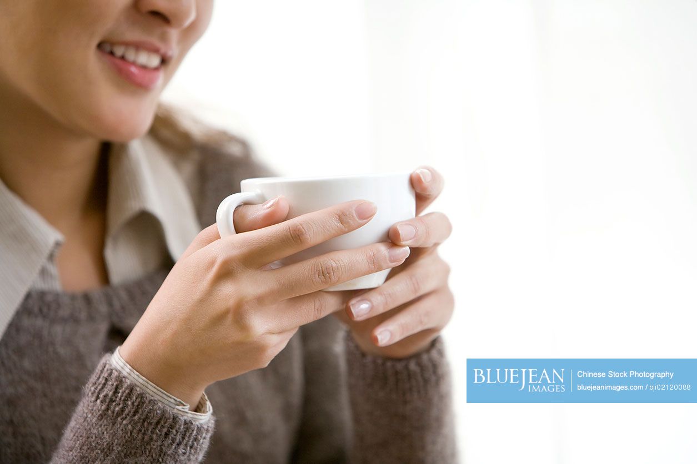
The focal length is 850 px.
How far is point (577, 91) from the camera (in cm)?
64.1
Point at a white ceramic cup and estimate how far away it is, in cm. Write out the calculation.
Position in the image: (326, 196)
Opposite edges: (220, 203), (414, 215)
Size in the image = sqrt((414 - 220)**2 + (215 - 203)**2) = 194 px
True size ~ 10.8 cm
Distance from the camera = focal length * true size / size in the image = 850 * 10.8 / 194 = 47.3 cm
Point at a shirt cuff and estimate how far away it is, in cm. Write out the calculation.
Position in the image: (161, 393)
Opposite edges: (110, 360), (208, 419)
Size in the image = sqrt((208 - 110)**2 + (419 - 360)**2) = 114 px
True size ~ 6.7 cm
Distance from the camera = focal length * true size / size in the image = 850 * 6.7 / 114 = 50.0 cm
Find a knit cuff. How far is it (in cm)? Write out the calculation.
Position in the image: (129, 425)
Opposite edges: (73, 414), (208, 441)
Size in the image = sqrt((208 - 73)**2 + (441 - 414)**2) = 138 px
True size ~ 8.2 cm
Distance from the camera = focal length * true size / size in the image = 850 * 8.2 / 138 = 50.5 cm
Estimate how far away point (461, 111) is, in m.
0.740
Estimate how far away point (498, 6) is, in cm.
70.6
